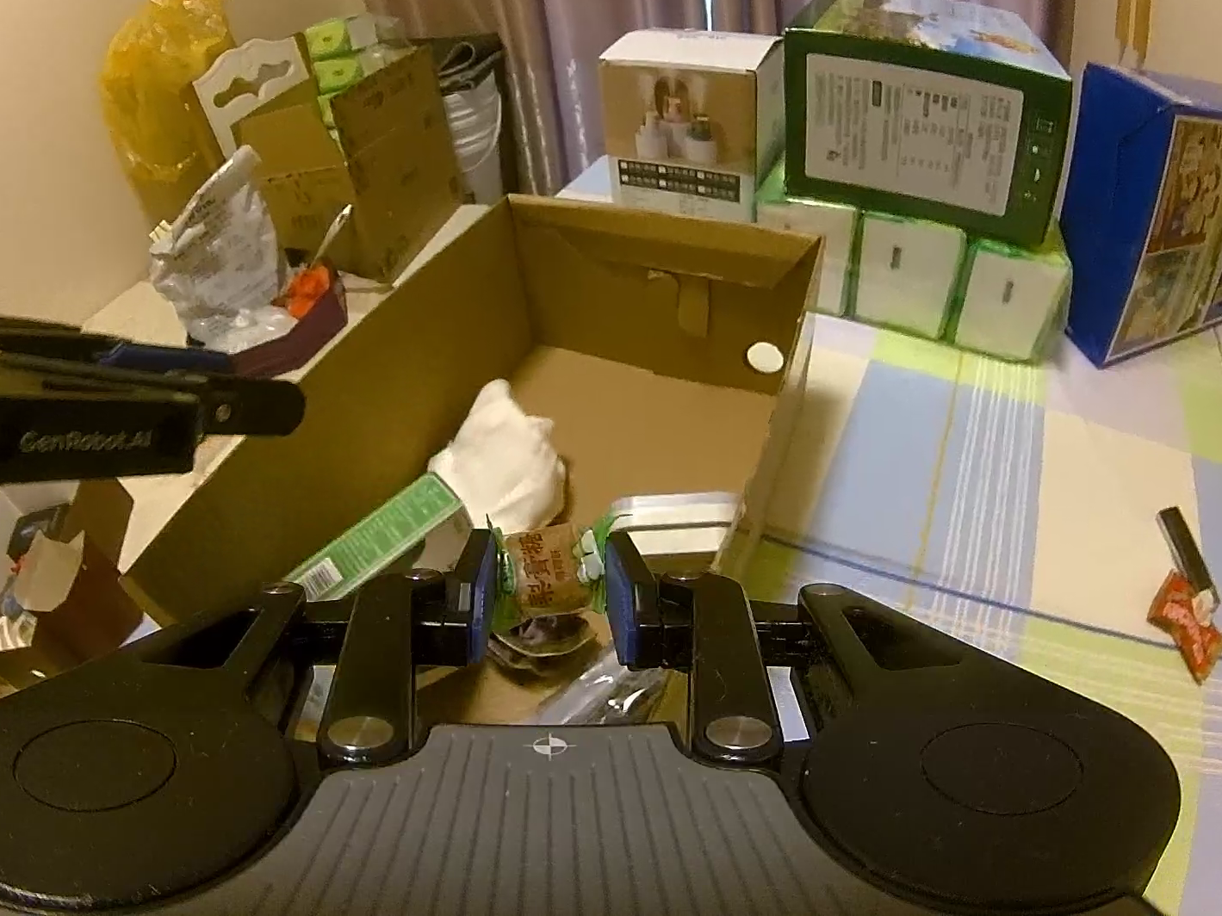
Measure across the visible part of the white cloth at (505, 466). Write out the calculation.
Real span ~ 7.8 cm
Opposite edges: (461, 427), (558, 513)
Span in pixels = sqrt((558 - 461)**2 + (513 - 427)**2) = 130 px
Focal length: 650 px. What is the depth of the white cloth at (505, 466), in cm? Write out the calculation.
Depth = focal length * real span / span in pixels = 650 * 7.8 / 130 = 39.0 cm
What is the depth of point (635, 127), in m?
0.498
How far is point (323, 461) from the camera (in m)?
0.323
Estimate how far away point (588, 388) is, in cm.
45.9
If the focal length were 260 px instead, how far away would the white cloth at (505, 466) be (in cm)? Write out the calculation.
Depth = focal length * real span / span in pixels = 260 * 7.8 / 130 = 15.6 cm
